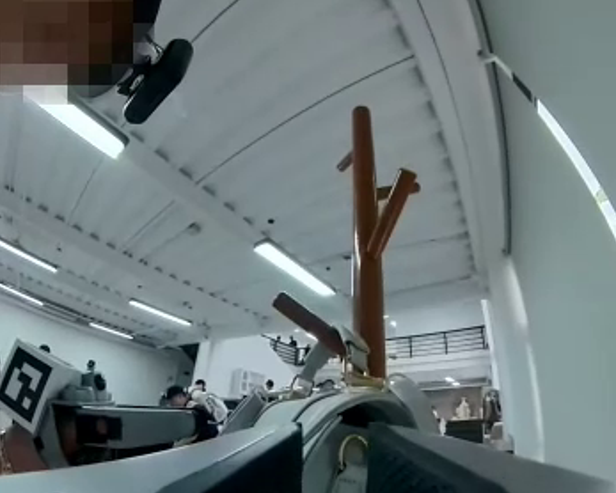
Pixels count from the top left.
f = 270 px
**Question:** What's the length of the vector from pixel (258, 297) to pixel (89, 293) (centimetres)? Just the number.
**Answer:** 316.0

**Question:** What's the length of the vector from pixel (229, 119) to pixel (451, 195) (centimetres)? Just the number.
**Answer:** 179.4

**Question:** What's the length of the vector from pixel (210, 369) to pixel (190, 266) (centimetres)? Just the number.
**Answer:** 196.7

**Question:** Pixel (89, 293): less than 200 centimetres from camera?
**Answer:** No

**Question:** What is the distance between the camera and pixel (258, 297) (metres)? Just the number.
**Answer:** 4.071

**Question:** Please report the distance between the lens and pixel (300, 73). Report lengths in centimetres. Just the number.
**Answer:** 147.5

